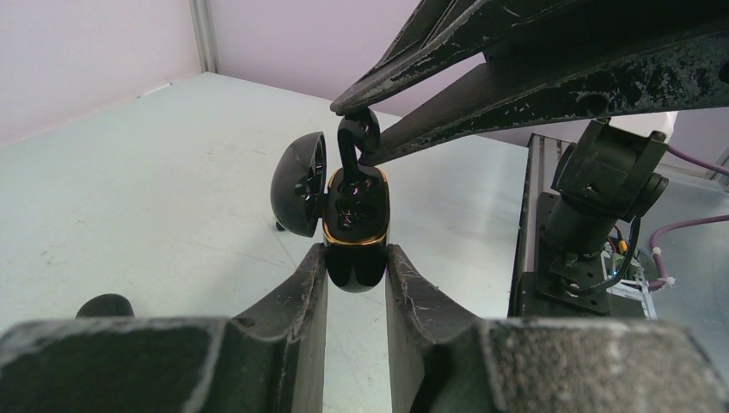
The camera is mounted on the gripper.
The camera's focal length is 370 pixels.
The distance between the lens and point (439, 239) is 44.0 cm.
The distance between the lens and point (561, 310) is 36.2 cm.
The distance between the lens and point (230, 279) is 36.8 cm.
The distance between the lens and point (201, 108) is 67.5 cm.
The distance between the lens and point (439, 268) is 40.2 cm.
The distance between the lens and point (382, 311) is 35.2 cm.
